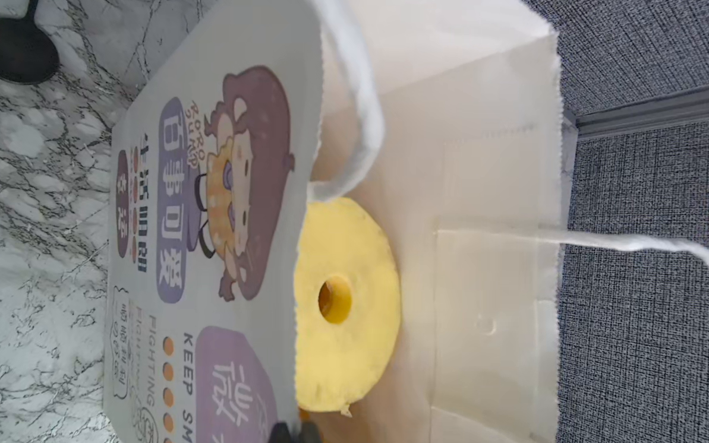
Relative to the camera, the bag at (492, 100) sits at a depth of 15.9 centimetres.
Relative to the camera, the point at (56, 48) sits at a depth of 24.7 centimetres.
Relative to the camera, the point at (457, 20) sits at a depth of 14.4 centimetres.
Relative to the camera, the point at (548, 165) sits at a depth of 14.9 centimetres.
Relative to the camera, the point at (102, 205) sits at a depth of 27.5 centimetres.
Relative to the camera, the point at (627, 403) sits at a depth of 72.2 centimetres.
